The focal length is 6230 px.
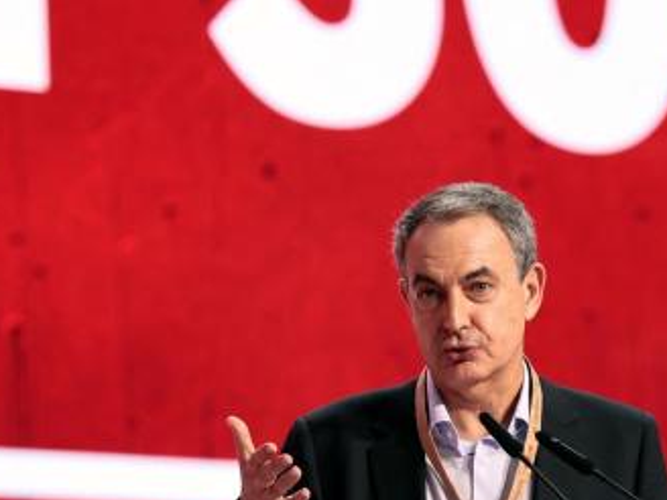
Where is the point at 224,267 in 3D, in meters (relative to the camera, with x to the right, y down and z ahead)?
(-0.17, 0.03, 9.75)

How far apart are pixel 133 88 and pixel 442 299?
1946 mm

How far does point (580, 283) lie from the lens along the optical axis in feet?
34.2

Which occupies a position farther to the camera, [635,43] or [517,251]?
[635,43]

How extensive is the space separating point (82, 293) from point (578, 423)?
167cm

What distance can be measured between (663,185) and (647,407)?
41 cm

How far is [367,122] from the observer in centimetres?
1011

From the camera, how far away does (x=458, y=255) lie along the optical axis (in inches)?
307

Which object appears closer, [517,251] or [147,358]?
[517,251]

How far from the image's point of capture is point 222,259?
9748mm

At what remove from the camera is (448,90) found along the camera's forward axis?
406 inches

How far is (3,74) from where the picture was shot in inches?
371

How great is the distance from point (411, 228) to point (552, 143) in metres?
2.62

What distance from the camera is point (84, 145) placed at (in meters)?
9.55

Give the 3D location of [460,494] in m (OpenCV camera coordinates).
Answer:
(0.16, 0.31, 7.83)

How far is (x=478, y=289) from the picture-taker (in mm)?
7822

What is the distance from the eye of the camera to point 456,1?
10.4m

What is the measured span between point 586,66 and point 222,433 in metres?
1.30

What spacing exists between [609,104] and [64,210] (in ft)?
4.76

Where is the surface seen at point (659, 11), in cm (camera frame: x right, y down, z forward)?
(57, -41, 1081)
